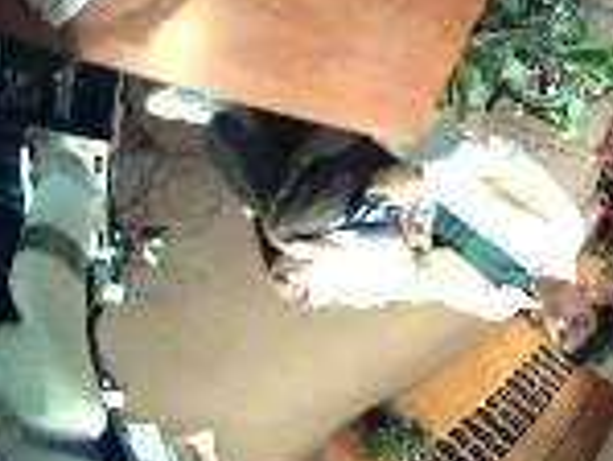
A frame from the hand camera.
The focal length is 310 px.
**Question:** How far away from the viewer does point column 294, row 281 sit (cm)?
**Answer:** 88.2

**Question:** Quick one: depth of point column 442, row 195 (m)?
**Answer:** 0.777

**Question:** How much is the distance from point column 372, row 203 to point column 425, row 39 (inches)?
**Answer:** 18.4

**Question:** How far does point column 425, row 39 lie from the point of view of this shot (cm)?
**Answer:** 38.5

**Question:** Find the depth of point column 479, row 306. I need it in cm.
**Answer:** 83.5

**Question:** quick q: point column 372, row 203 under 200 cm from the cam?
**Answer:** yes

